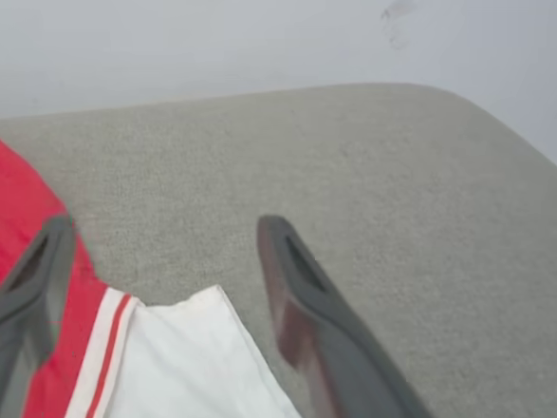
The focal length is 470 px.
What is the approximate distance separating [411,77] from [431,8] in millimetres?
91

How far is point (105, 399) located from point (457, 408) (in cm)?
15.4

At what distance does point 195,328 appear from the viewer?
225mm

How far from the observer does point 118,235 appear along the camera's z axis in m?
0.271

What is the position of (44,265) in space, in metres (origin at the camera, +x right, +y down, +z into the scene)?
(-0.045, 0.011, 0.082)

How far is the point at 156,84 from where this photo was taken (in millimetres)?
581

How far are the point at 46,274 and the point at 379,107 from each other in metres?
0.398

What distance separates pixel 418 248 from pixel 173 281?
0.479 feet

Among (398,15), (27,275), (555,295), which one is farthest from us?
(398,15)

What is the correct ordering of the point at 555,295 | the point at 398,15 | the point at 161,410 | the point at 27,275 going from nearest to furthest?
1. the point at 27,275
2. the point at 161,410
3. the point at 555,295
4. the point at 398,15

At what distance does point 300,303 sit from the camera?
0.088m

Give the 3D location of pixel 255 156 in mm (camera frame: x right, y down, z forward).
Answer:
(-18, -40, 354)

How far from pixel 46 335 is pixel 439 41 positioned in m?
0.677

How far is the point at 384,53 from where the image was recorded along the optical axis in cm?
64.8

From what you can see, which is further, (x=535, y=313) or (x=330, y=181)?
(x=330, y=181)

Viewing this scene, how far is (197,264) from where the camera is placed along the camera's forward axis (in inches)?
10.30

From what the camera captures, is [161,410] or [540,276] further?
[540,276]

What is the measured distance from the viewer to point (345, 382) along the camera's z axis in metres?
0.076

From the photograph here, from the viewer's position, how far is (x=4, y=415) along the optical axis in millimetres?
61

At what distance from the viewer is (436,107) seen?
45.5 centimetres

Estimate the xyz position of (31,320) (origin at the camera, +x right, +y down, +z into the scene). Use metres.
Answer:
(-0.042, 0.020, 0.073)

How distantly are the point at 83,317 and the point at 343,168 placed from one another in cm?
21.4

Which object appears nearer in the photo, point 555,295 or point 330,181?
point 555,295
